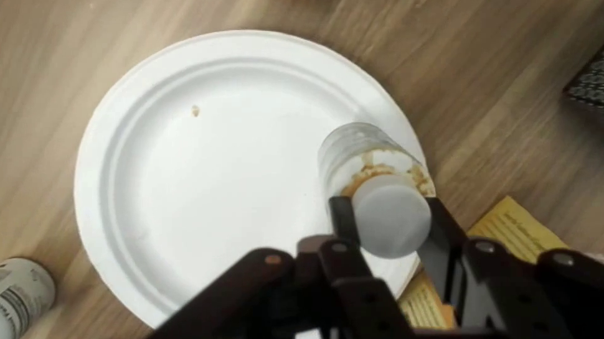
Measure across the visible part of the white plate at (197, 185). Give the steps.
Actual span ≈ 20.2 cm
Opposite edges: (82, 240), (362, 70)
Apparent span = √((362 − 82)² + (240 − 70)²) = 328 px
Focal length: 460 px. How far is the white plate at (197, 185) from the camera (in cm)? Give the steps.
Distance = focal length × actual span ÷ apparent span = 460 × 20.2 ÷ 328 = 28.3 cm
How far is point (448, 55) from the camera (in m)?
0.272
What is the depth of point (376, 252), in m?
0.156
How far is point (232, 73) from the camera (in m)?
0.268
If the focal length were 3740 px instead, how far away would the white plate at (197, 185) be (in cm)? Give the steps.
Distance = focal length × actual span ÷ apparent span = 3740 × 20.2 ÷ 328 = 230.3 cm
